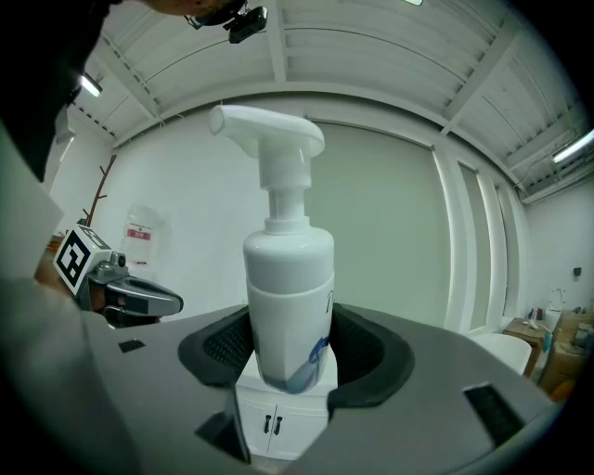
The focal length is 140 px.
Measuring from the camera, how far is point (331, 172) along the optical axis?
108.9 centimetres

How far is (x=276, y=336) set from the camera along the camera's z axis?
0.060m

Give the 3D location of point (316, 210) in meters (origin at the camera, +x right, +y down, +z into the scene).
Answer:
(0.147, -0.182, 1.023)

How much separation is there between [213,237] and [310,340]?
96.8cm

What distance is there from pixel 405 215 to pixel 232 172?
1.424 meters

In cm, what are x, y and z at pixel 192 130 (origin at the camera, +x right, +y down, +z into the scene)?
(-115.4, -115.4, 111.5)

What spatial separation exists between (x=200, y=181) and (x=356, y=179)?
50.40 inches

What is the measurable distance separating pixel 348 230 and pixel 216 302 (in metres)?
1.020

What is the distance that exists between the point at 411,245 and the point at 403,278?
27.8cm

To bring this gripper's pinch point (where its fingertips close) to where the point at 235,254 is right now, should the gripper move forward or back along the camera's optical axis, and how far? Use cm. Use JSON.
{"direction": "forward", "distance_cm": 71.9}

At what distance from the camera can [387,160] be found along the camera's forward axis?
1112mm

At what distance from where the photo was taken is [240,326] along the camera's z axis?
0.064m

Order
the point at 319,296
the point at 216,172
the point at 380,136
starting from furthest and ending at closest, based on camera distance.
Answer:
the point at 380,136, the point at 216,172, the point at 319,296

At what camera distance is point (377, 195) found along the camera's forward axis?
103.6 centimetres

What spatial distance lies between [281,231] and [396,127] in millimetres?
1902

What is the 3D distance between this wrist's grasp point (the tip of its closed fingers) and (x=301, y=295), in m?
0.057

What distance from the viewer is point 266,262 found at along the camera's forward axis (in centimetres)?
5.8

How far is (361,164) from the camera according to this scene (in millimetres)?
1101

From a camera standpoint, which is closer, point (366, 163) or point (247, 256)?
point (247, 256)

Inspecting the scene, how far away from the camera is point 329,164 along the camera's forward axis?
1.105m

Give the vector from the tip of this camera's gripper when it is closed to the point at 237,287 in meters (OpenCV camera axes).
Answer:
(-0.357, 0.266, 0.677)

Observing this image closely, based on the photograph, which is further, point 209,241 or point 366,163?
point 366,163

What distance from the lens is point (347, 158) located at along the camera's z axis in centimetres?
111.8

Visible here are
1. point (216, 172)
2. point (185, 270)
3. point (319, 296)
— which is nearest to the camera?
point (319, 296)

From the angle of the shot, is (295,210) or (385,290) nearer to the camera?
(295,210)

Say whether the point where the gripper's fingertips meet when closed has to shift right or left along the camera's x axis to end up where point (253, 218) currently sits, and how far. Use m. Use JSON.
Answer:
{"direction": "left", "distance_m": 0.270}

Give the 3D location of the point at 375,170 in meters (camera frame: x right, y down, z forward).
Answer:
(0.695, -0.573, 1.087)
